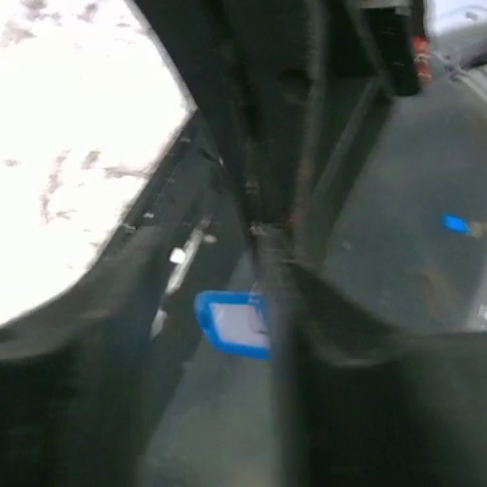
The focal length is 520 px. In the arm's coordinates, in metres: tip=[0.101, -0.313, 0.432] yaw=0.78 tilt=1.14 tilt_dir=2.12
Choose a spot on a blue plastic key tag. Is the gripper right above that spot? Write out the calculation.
Blue plastic key tag: pixel (229, 317)
Spot straight below the gripper: (38, 273)
Offset right in the picture ≈ 0.015 m
Offset up in the picture ≈ -0.023 m
Picture right, in the arm's axes = (cos(yaw), sin(yaw)) = (cos(0.78), sin(0.78)) = (0.711, 0.703)
Picture up, in the arm's axes = (-sin(yaw), cos(yaw)) = (-0.703, 0.711)
Move = offset right · picture right + offset up · picture up = 0.015 · (0.711, 0.703) + (-0.023) · (-0.703, 0.711) = (0.027, -0.006) m
Target = tip + move = (0.101, -0.313) + (0.027, -0.006) = (0.128, -0.319) m
Distance to move = √(0.027² + (-0.006)²) = 0.028 m
Lined up (within 0.02 m)? 0.028 ≥ 0.02, so no
